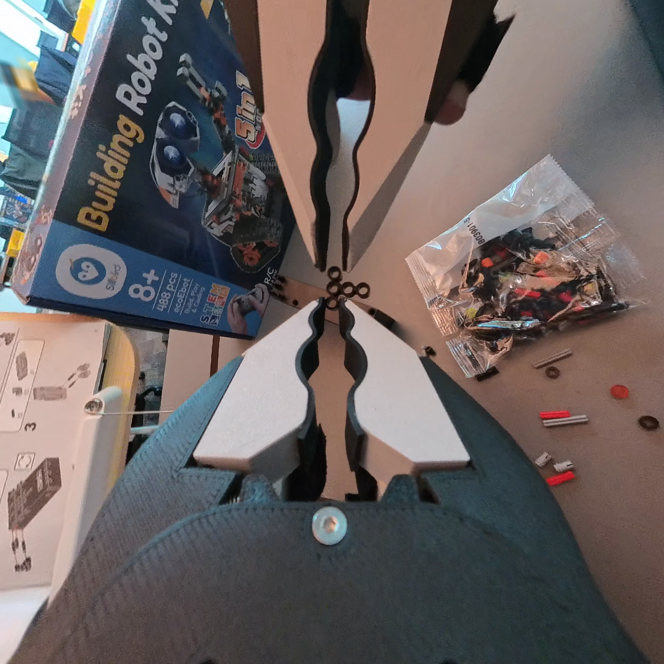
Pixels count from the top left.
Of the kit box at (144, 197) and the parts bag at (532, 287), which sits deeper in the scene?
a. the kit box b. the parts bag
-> a. the kit box
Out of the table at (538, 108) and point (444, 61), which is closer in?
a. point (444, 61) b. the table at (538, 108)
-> a. point (444, 61)
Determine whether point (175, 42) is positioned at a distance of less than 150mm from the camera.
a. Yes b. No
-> b. No
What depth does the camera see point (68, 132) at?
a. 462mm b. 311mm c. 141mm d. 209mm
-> d. 209mm
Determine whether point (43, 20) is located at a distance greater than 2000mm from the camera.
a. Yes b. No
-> a. Yes
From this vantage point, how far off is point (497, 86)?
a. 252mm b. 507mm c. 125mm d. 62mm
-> a. 252mm
